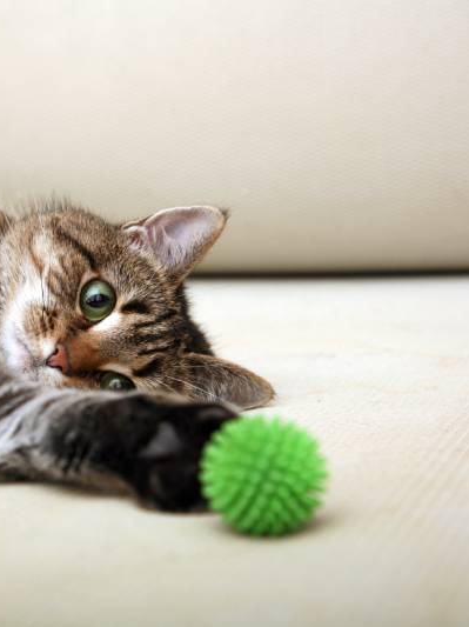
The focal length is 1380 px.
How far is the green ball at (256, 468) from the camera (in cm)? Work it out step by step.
Endpoints: (200, 475), (328, 475)
Real span: about 4.5 cm
Span in pixels = 328 - 200 = 128 px
Distance from the camera = focal length * real span / span in pixels = 1380 * 4.5 / 128 = 48.5 cm
